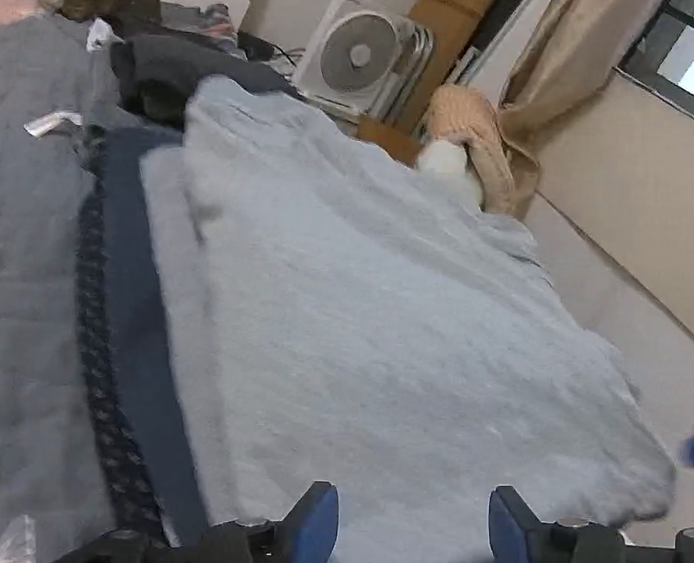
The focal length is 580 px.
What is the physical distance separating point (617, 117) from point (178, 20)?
1059 mm

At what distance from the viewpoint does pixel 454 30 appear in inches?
60.49

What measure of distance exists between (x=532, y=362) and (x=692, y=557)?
0.670 feet

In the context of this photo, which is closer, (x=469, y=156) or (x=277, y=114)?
(x=277, y=114)

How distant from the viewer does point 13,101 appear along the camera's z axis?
0.591 metres

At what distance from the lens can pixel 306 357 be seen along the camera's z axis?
22.3 cm

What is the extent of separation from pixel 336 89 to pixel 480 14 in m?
0.454

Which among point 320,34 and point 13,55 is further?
point 320,34

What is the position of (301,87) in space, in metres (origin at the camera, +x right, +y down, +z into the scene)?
(-0.129, -0.519, 1.510)

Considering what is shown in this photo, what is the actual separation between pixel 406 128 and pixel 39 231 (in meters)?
1.340

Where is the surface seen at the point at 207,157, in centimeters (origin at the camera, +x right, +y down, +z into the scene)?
(-7.4, -6.6, 30.0)

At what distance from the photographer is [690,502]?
947mm

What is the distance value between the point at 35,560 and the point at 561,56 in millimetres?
1301

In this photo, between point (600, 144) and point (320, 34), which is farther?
point (320, 34)

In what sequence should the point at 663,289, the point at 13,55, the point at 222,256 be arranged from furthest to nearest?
the point at 663,289
the point at 13,55
the point at 222,256

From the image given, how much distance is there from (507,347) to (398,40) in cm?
144.8

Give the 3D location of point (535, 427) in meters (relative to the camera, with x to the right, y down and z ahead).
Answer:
(0.085, 0.066, 0.252)

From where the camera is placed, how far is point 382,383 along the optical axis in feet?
0.750

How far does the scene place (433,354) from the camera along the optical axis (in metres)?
0.250

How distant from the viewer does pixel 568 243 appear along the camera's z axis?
127.8cm

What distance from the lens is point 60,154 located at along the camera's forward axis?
52.6 centimetres

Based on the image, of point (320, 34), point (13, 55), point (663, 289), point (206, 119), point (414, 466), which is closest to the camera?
point (414, 466)

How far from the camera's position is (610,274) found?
1185mm
